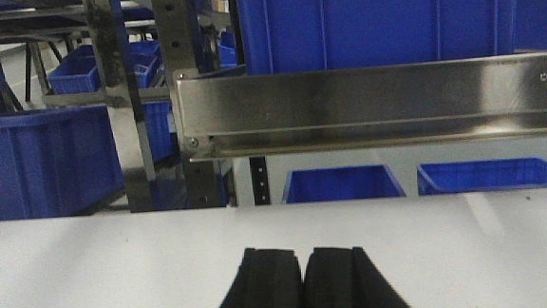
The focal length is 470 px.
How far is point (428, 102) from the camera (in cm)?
56.7
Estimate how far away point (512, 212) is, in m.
0.574
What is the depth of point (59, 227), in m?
0.634
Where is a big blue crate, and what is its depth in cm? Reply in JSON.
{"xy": [321, 7], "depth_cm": 55.9}
